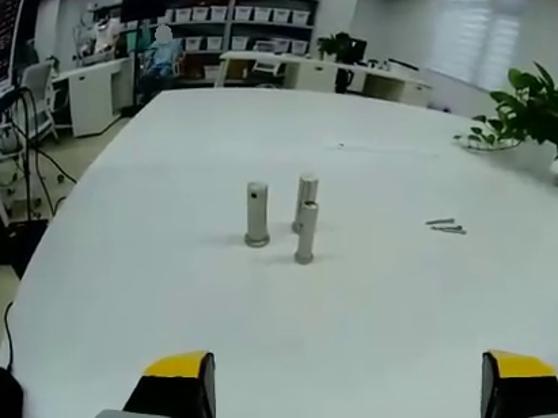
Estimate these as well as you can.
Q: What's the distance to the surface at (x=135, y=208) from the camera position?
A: approx. 34.0 cm
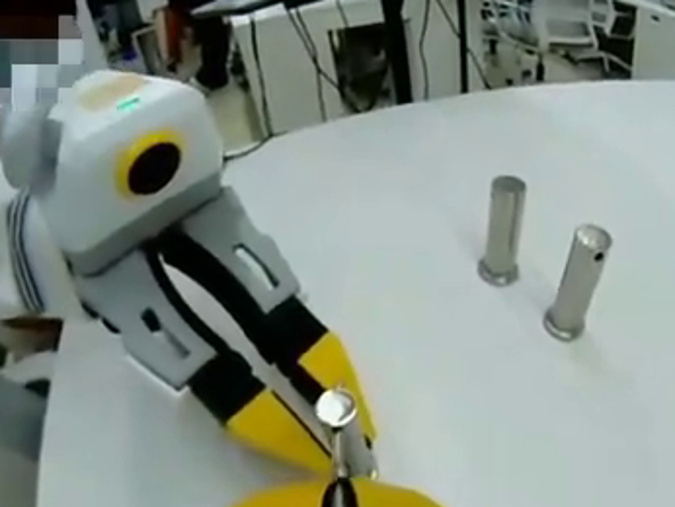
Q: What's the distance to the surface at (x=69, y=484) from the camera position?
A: approx. 17.1 cm
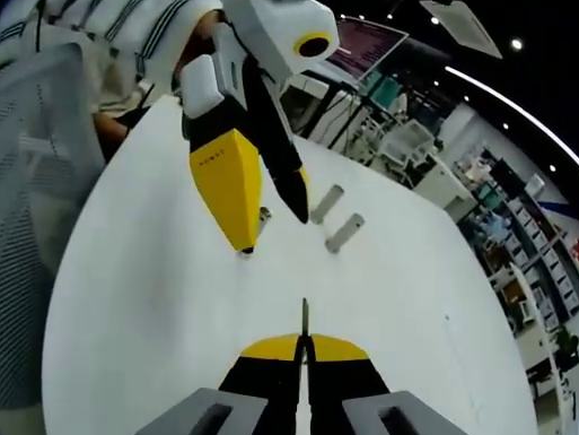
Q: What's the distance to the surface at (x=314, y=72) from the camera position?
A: approx. 53.0 cm
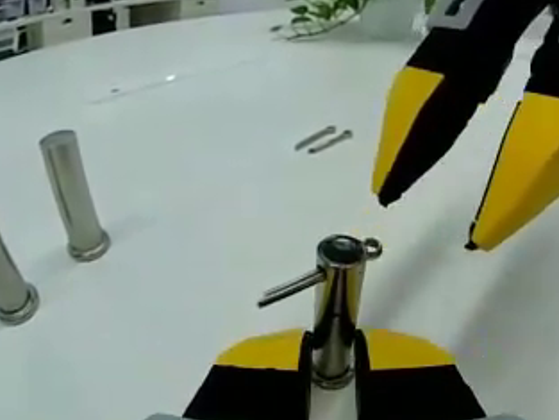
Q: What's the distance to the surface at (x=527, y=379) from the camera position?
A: approx. 12.0 cm
